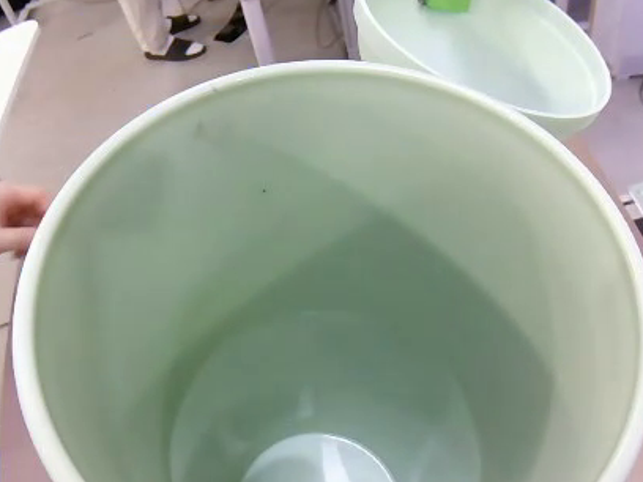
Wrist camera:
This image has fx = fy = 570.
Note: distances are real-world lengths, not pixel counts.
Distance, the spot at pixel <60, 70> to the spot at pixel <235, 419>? 3062 millimeters.
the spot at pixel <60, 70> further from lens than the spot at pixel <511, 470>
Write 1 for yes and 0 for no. 1
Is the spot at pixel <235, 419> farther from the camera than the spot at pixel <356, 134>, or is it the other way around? The spot at pixel <235, 419>.
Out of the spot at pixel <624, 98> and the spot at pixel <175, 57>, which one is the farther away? The spot at pixel <175, 57>.
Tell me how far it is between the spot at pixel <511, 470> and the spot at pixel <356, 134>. 83 millimeters.
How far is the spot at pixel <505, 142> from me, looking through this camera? 107 millimeters.
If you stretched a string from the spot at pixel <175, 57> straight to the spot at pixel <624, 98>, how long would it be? 1934 millimeters.
